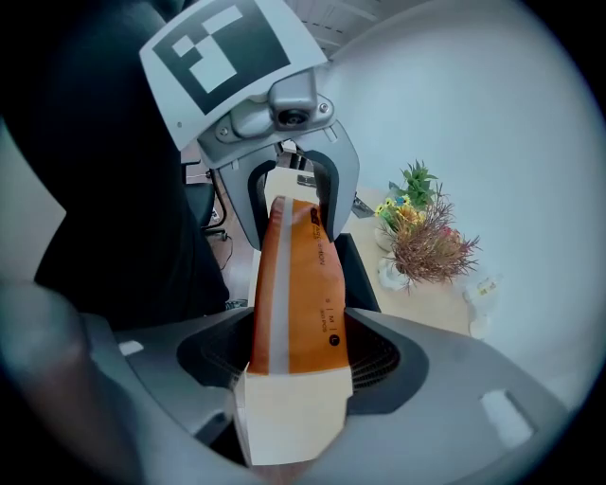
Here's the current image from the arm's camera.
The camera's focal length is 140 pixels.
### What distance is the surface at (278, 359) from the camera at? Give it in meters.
0.061

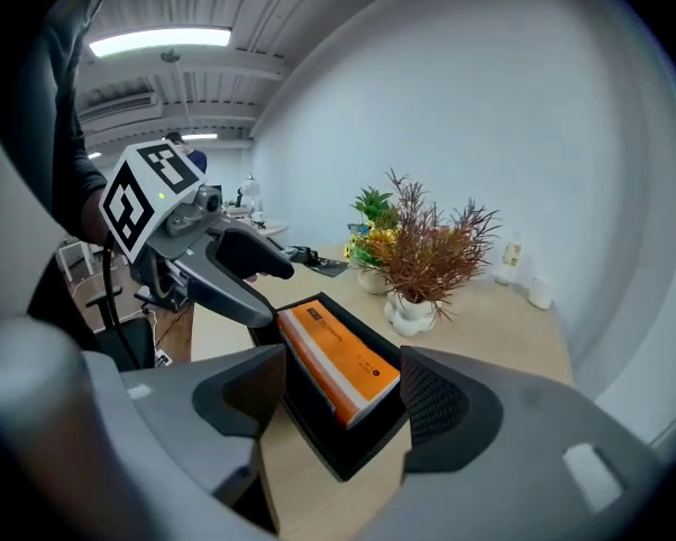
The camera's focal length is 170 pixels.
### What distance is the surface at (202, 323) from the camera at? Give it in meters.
0.301

